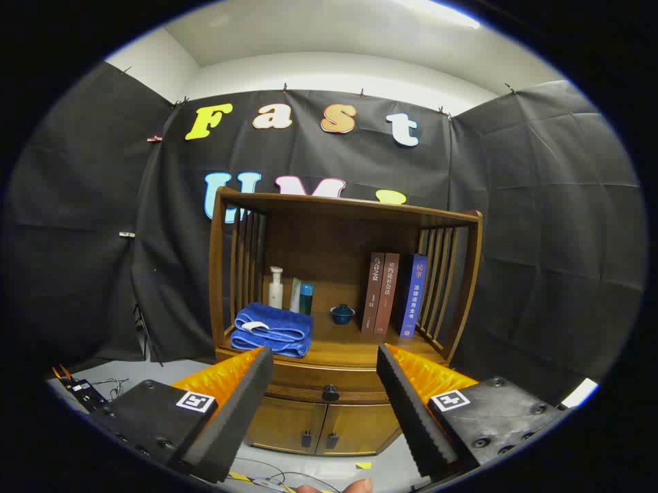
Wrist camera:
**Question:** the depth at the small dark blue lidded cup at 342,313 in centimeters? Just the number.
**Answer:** 64.1

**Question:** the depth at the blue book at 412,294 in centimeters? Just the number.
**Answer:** 56.4

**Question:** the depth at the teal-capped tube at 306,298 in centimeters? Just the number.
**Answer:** 62.9

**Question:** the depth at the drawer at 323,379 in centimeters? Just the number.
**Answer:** 40.3

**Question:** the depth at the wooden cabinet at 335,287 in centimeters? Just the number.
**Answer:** 75.2

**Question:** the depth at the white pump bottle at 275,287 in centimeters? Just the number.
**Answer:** 63.3

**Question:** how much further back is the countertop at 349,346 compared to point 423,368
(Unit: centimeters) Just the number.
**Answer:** 41.3

